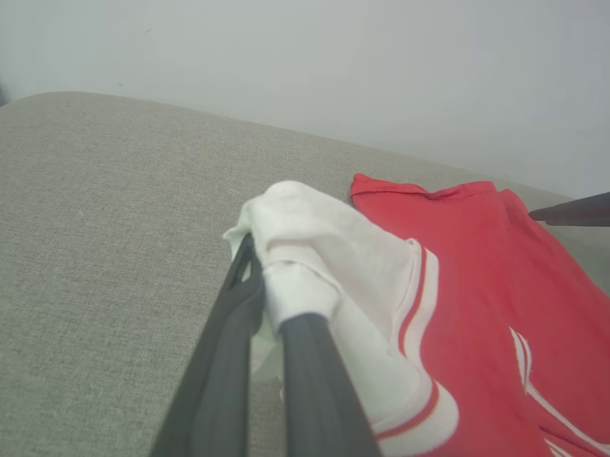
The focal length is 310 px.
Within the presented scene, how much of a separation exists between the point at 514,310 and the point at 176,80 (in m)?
0.654

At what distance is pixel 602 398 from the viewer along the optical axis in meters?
0.237

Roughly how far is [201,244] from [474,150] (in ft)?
2.125

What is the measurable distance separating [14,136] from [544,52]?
31.48 inches

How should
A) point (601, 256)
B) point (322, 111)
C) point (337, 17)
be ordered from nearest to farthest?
point (601, 256), point (337, 17), point (322, 111)

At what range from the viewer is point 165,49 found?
21.89 inches

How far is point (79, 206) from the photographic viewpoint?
0.763ft

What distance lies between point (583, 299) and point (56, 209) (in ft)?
1.542

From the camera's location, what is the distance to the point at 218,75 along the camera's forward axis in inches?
23.08

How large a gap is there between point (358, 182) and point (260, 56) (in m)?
0.371

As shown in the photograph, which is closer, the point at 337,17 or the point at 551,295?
the point at 551,295

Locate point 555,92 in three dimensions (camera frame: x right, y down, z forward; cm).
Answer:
(47.2, -25.7, 60.1)

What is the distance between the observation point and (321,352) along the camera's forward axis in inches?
2.50

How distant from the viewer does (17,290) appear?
17.4cm

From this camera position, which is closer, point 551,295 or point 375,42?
point 551,295

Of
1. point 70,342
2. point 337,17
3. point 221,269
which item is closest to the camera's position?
point 70,342

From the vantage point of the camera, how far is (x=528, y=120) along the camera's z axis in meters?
0.636

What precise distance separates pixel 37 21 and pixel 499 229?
84.1cm

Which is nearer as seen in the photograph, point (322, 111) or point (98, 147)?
point (98, 147)

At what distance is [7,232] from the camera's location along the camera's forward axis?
0.657 feet

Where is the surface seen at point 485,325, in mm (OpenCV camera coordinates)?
(143, 76, 259)

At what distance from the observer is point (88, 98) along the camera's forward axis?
1.298 ft

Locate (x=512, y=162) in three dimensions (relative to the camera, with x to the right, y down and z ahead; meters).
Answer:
(0.446, -0.144, 0.697)
